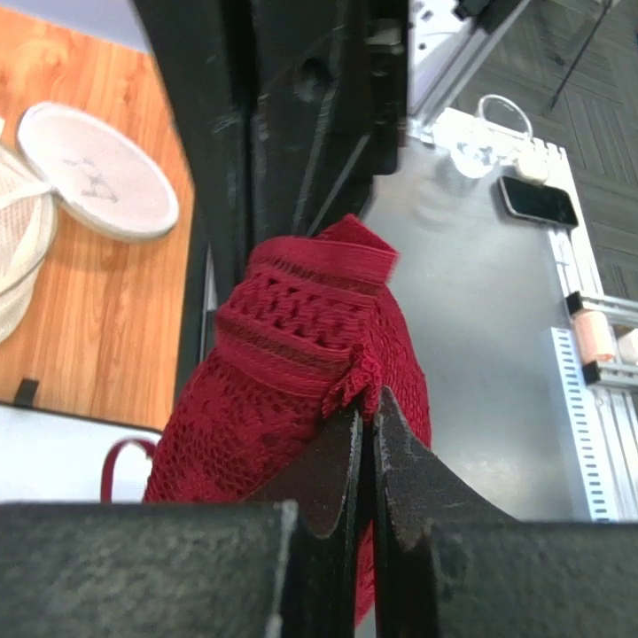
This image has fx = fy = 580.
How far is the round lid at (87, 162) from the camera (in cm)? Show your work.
True span ≈ 16.0 cm
Opposite edges: (32, 107), (161, 236)
Span in pixels = √((161 - 32)² + (236 - 107)²) = 182 px
Distance from the camera = focal length · true span / span in pixels = 580 · 16.0 / 182 = 51.0 cm
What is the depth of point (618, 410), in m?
0.786
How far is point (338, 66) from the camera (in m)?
0.131
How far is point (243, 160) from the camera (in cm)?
14.1
